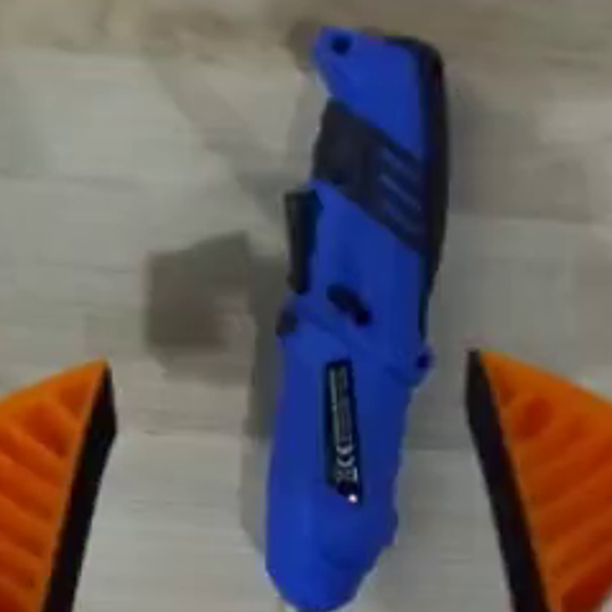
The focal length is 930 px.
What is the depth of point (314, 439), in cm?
31.3
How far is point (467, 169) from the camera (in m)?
0.337
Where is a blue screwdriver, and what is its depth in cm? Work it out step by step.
Pixel: (365, 215)
Endpoints: (340, 605), (377, 38)
Size in pixels = sqrt((377 - 340)^2 + (605 - 38)^2) = 568 px
True size: about 19.3 cm
Distance from the camera = focal length * true size / size in pixels = 930 * 19.3 / 568 = 31.6 cm
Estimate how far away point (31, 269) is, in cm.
34.2
